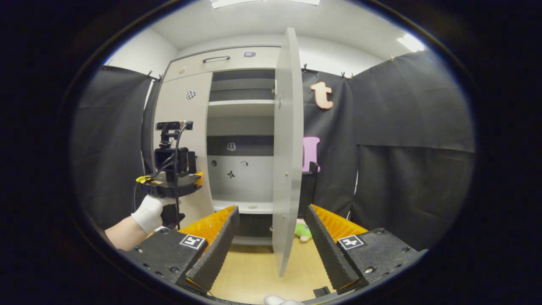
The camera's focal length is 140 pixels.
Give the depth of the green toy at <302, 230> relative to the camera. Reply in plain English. The depth of the green toy at <302, 230> is 66 centimetres.
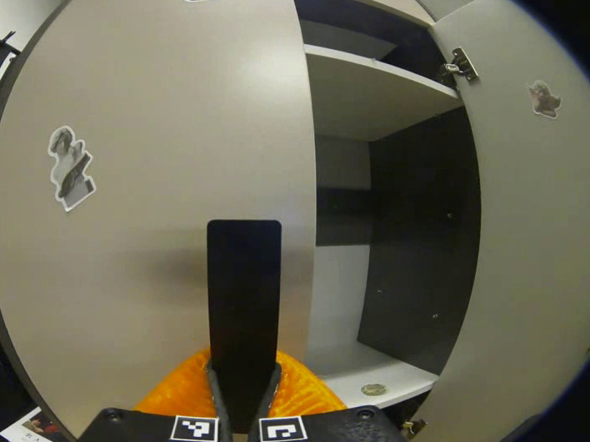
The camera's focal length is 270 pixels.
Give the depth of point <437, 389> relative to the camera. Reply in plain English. The depth of point <437, 389> is 26 centimetres.
